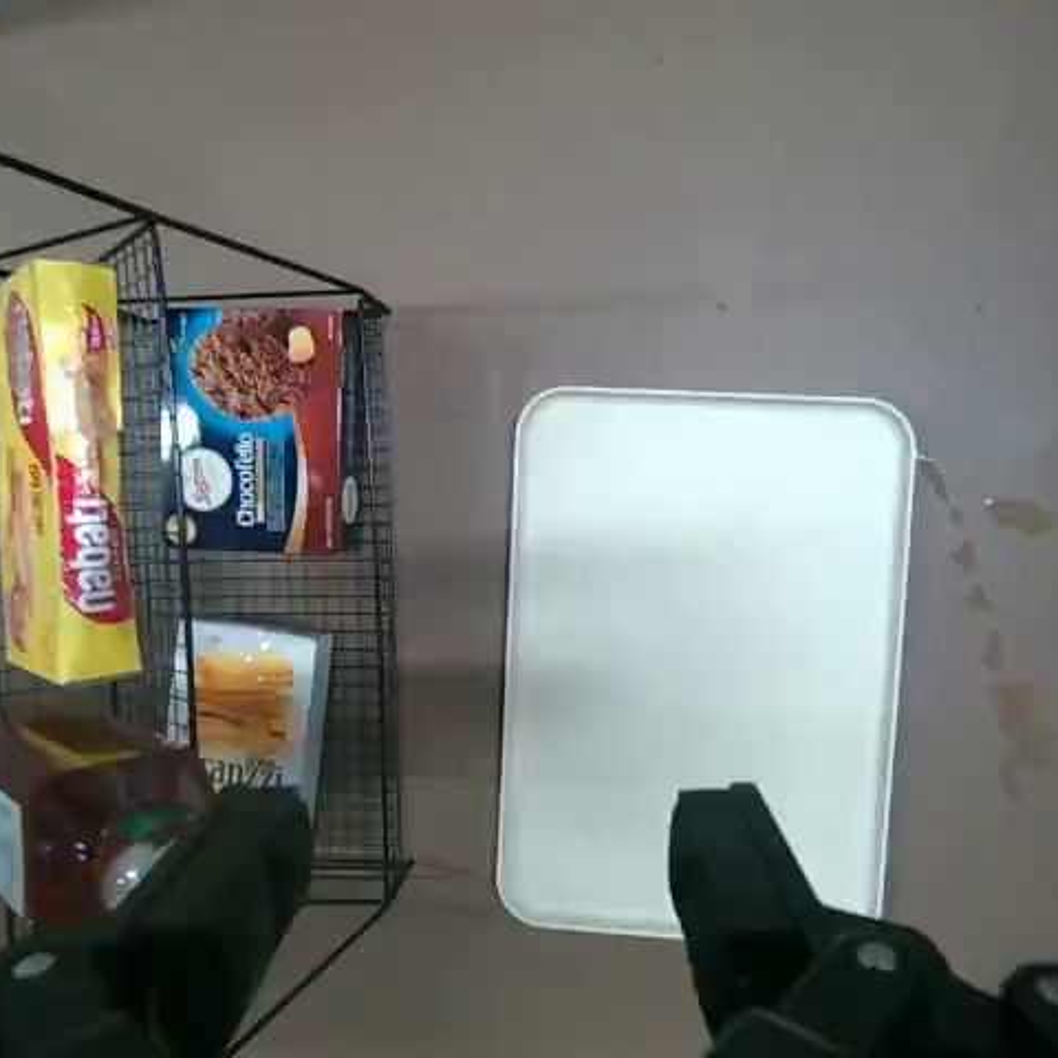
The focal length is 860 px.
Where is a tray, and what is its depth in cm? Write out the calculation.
Position in the image: (704, 642)
Edges: (505, 657), (900, 674)
Size in pixels = sqrt((900 - 505)^2 + (674 - 657)^2) = 395 px
Actual size: about 27.3 cm
Depth = focal length * actual size / size in pixels = 860 * 27.3 / 395 = 59.4 cm
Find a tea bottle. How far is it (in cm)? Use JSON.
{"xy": [78, 812], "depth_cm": 32.8}
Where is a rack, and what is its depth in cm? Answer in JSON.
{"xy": [380, 660], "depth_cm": 61.3}
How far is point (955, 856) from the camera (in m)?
0.59
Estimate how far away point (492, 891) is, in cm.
61.9
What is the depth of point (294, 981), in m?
0.63
